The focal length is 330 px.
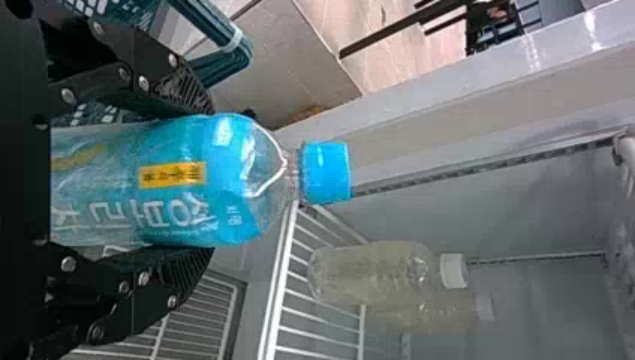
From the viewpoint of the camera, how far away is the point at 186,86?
163 millimetres

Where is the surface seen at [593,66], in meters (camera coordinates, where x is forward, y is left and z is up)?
(0.200, -0.168, 0.069)

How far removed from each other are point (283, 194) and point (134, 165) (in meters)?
0.073

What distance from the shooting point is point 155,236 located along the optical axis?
0.156 meters

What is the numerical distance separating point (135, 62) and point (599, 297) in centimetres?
57.7

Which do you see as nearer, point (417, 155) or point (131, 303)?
point (131, 303)

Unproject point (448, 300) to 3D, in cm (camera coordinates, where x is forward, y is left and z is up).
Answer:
(38.9, -15.1, -14.7)

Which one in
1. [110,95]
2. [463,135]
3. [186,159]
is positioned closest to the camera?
[110,95]

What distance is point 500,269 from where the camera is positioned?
20.08 inches

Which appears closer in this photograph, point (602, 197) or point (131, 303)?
point (131, 303)

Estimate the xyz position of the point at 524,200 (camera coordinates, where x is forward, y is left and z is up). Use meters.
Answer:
(0.341, -0.213, -0.023)

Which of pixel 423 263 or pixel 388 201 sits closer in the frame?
pixel 423 263

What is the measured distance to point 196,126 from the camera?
15.6 centimetres

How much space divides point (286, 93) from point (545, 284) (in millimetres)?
1029

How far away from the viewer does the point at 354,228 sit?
456 millimetres

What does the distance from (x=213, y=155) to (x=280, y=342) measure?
236mm

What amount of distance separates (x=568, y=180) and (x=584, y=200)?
5.0 cm

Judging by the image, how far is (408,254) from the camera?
30.3 centimetres

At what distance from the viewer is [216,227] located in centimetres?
15.4

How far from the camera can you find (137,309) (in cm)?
12.6

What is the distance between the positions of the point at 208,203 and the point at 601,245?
50.0 cm

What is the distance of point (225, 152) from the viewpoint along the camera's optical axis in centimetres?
15.1

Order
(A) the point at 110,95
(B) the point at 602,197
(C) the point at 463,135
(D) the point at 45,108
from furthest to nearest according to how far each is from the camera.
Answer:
(B) the point at 602,197, (C) the point at 463,135, (A) the point at 110,95, (D) the point at 45,108
